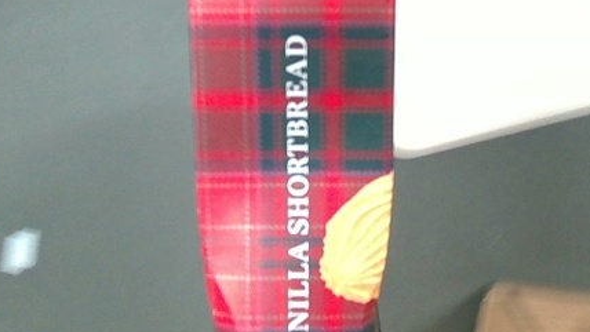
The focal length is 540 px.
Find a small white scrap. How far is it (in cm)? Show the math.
Position in the image: (19, 251)
Endpoints: (1, 249), (38, 254)
Apparent size = √((38 − 1)² + (254 − 249)²) = 37 px
Actual size ≈ 3.4 cm
Distance = focal length × actual size / apparent size = 540 × 3.4 / 37 = 49.6 cm
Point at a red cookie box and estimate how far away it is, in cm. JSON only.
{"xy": [291, 156], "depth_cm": 10.4}
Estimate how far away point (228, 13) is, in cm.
10.0
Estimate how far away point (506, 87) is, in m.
0.468
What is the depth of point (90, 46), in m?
0.454
